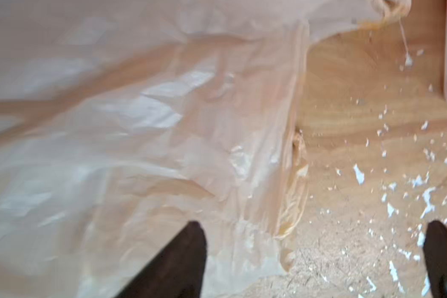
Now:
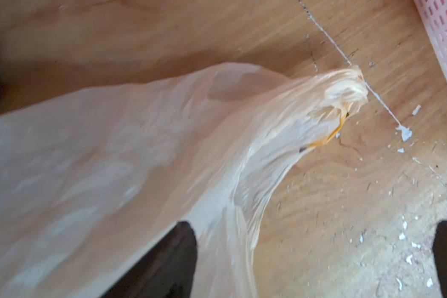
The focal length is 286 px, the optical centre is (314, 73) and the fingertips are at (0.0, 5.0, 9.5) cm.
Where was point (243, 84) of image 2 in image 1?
out of view
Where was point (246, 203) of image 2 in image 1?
[310, 29]
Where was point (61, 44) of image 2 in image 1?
out of view
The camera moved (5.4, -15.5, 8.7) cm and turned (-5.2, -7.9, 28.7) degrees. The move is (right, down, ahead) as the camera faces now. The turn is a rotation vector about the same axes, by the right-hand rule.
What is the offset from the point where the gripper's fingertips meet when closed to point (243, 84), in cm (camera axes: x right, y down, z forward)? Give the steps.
In image 1: out of view, so can't triangulate
Depth by eye ~ 20.1 cm
Right of the camera = (x - centre x) * depth / focal length = (243 - 314) * 20.1 / 286 = -5.0 cm
Down from the camera = (y - centre y) * depth / focal length = (84 - 73) * 20.1 / 286 = 0.8 cm
Offset = (right, down, depth) - fingertips = (-5.0, 0.8, 20.1) - (0.0, 5.0, 9.5) = (-5.0, -4.2, 10.6) cm
Would the fingertips close on that exact spot? no
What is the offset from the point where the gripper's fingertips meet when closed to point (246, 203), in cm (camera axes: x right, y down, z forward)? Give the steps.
In image 1: (310, 29)
Lens distortion: small
Corrected for the turn = (310, 29) rotated by (5.2, 7.9, -28.7) degrees = (321, 1)
Disparity in y = 1 - 203 = -202 px
Pixels from centre = 1 - 73 = -72 px
Depth = (focal length * move down - pixels from centre * move ahead) / disparity = (286 * (-15.5) - (-72) * 8.7) / (-202) = (-4433 - (-626.4)) / (-202) = -3806.6 / (-202) = 18.8 cm
Right of the camera ~ -4.5 cm
Down from the camera ~ 8.0 cm
Offset = (right, down, depth) - fingertips = (-4.5, 8.0, 18.8) - (0.0, 5.0, 9.5) = (-4.5, 3.0, 9.3) cm
Would the fingertips close on that exact spot? no
